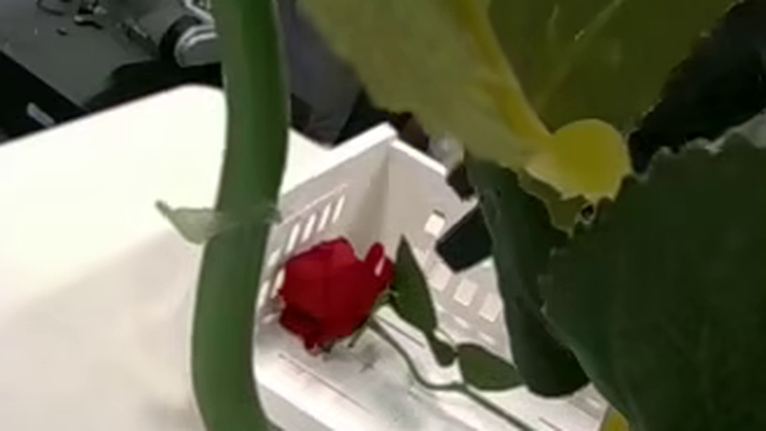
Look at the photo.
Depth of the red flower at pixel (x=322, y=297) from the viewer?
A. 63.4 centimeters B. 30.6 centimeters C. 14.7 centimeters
A
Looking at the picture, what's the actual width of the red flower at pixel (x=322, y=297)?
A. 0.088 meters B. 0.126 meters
A
